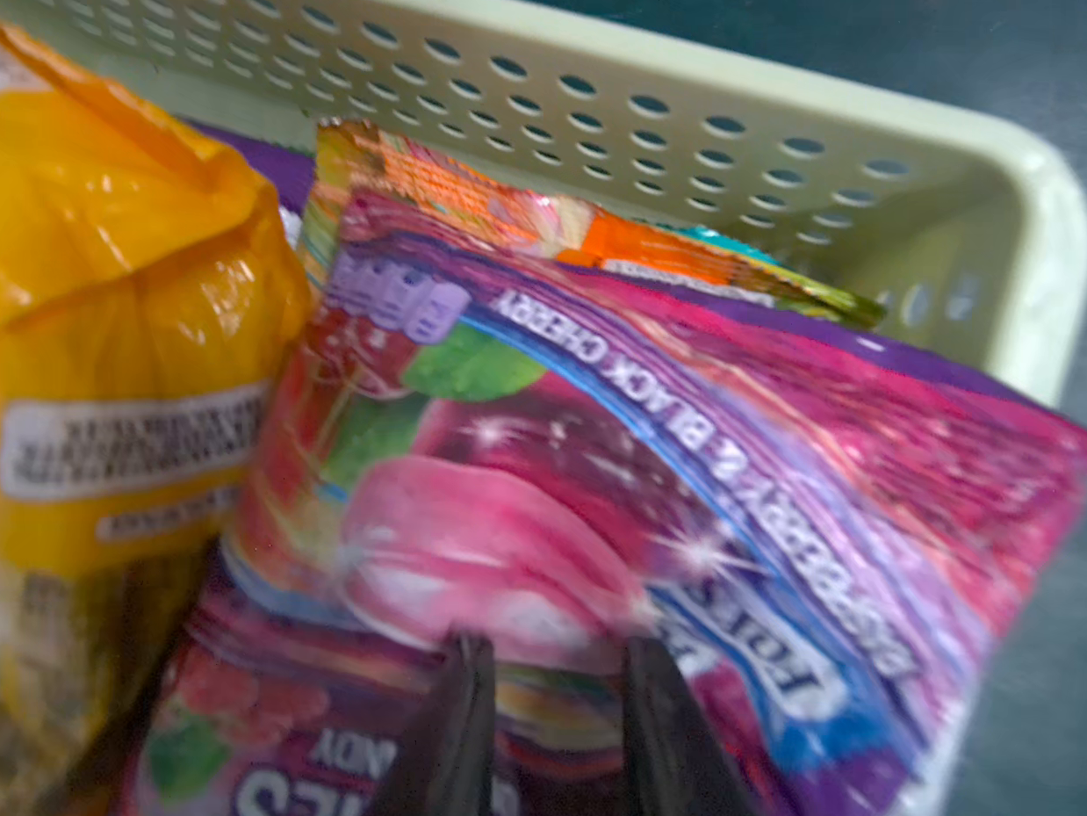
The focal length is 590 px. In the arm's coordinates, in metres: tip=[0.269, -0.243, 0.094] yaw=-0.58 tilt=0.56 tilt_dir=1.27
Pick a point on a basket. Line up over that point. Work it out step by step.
Basket: pixel (902, 196)
Going straight down, the gripper lands at: (562, 672)
Offset right in the image ≈ 0.061 m
Offset up in the image ≈ 0.076 m
Image right, in the arm's axes = (cos(yaw), sin(yaw)) = (cos(-0.58), sin(-0.58)) = (0.836, -0.548)
Image up, in the arm's axes = (-sin(yaw), cos(yaw)) = (0.548, 0.836)
Move = offset right · image right + offset up · image up = 0.061 · (0.836, -0.548) + 0.076 · (0.548, 0.836) = (0.093, 0.030) m
Goal = tip + move = (0.269, -0.243) + (0.093, 0.030) = (0.362, -0.213) m
Distance to move = √(0.093² + 0.030²) = 0.098 m
Lined up before the move (within 0.02 m)? 0.098 ≥ 0.02, so no
